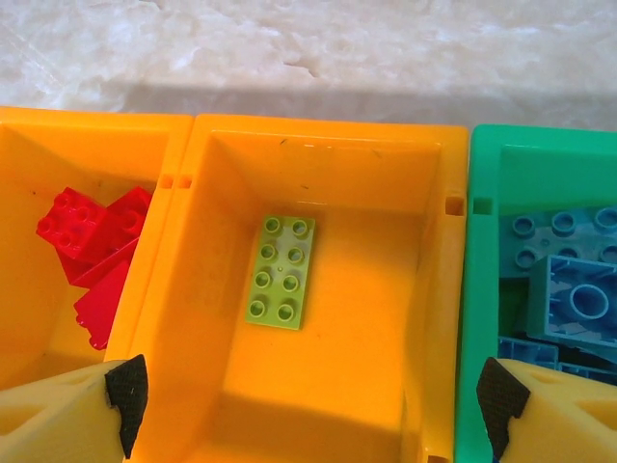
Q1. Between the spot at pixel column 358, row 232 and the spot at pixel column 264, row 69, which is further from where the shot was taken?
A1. Farther: the spot at pixel column 264, row 69

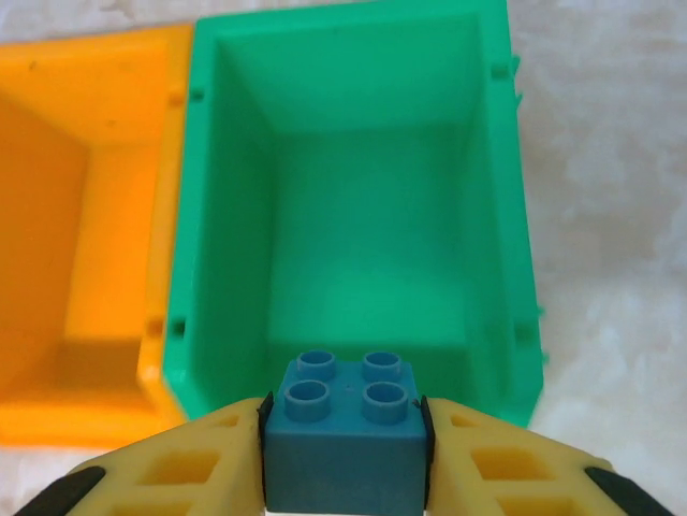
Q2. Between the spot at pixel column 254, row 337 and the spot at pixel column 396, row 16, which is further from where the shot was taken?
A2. Farther: the spot at pixel column 254, row 337

